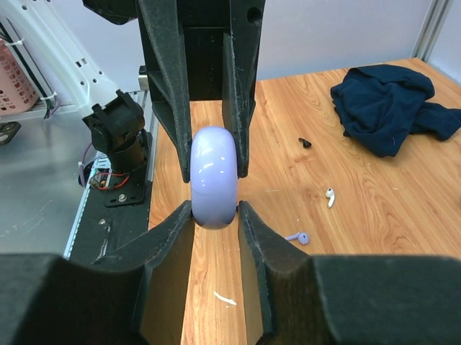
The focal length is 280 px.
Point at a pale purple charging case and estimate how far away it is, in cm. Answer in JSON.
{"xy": [213, 157], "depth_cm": 11.3}
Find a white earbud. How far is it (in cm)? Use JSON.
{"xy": [330, 193], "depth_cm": 45.3}
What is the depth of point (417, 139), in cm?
53.4
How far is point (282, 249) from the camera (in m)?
0.084
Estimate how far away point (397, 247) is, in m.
0.386
